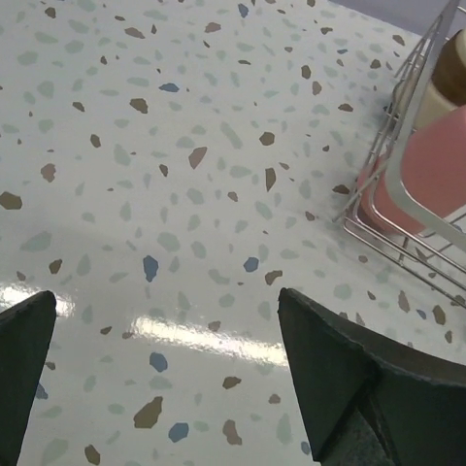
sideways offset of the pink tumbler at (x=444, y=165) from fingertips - right 8 inches
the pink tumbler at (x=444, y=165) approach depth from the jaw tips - 6 inches
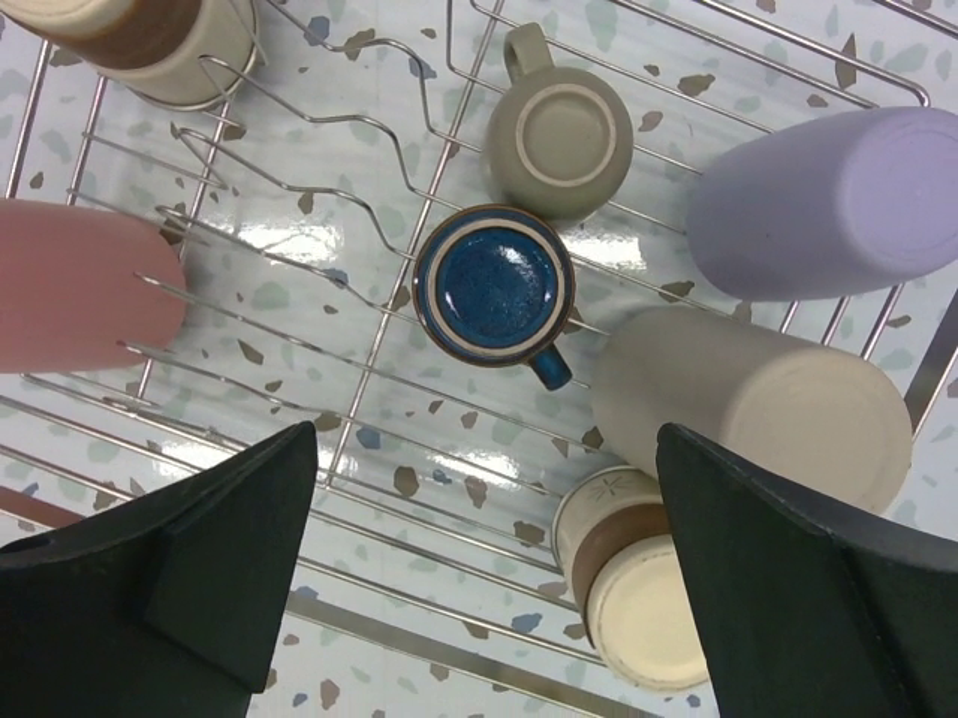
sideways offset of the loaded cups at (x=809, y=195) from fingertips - right 4 inches
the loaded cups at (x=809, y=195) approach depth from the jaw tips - 4 inches
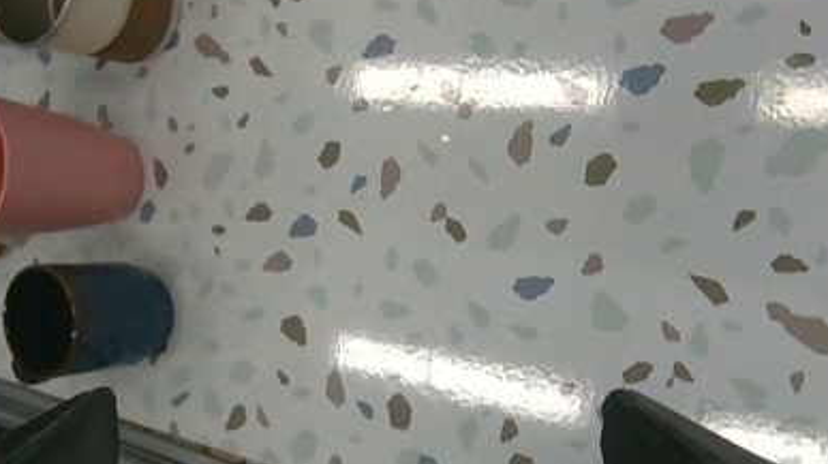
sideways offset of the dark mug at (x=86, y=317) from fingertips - left 6 inches
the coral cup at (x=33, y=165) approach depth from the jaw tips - 10 inches
